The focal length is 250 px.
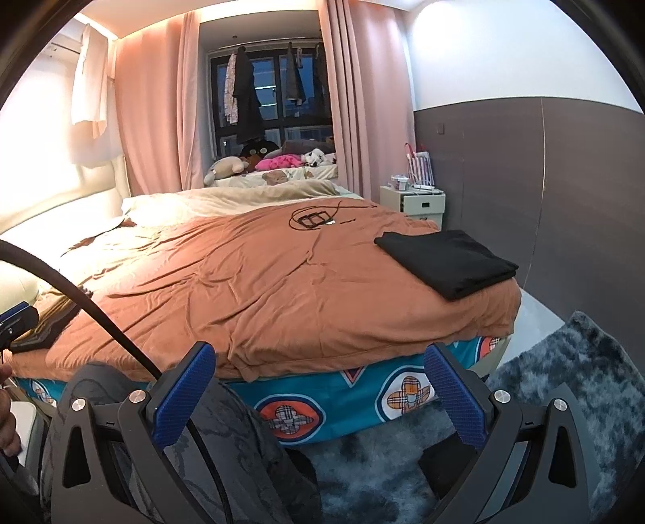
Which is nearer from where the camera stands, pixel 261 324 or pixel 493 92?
pixel 261 324

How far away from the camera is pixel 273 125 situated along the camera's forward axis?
2.47 meters

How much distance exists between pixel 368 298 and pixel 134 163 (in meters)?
2.05

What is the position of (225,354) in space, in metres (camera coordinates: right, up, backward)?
(-0.180, -0.158, -0.441)

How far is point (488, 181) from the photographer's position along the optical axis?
133.7 cm

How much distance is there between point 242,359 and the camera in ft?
1.48

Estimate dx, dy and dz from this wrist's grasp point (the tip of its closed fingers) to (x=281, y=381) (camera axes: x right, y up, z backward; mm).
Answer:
(-85, -198, -372)

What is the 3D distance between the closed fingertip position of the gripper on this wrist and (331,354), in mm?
379

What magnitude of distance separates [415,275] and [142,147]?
2125 mm

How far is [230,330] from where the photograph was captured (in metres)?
0.49

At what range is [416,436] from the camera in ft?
2.06

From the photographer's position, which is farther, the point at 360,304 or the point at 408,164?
the point at 408,164

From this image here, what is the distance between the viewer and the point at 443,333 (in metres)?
0.53

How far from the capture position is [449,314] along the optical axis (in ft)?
1.71

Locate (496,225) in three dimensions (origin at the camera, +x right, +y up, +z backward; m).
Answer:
(1.163, 0.304, -1.373)

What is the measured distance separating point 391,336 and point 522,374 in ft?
2.49

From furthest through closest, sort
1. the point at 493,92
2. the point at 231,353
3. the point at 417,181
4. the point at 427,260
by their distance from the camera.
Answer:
the point at 417,181, the point at 493,92, the point at 427,260, the point at 231,353

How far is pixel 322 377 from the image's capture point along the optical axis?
0.51m

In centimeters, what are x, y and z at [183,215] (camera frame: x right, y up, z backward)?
(-85.5, 35.0, -138.7)

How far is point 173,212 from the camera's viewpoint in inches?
53.94

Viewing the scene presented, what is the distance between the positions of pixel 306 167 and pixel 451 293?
191.0 centimetres

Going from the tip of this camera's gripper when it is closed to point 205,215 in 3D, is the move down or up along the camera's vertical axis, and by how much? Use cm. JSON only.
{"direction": "up", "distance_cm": 38.5}

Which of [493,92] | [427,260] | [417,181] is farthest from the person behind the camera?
[417,181]

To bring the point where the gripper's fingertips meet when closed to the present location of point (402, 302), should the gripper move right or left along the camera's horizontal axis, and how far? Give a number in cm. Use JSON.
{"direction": "right", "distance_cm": 18.2}

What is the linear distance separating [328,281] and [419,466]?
0.61 m

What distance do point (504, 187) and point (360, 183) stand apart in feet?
4.07
